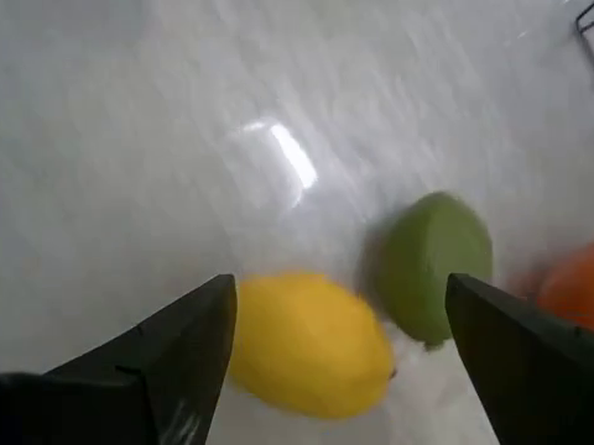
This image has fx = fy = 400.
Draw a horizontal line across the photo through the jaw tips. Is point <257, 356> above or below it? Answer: Below
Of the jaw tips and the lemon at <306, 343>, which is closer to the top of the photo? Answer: The jaw tips
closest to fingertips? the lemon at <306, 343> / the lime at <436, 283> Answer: Nearer: the lemon
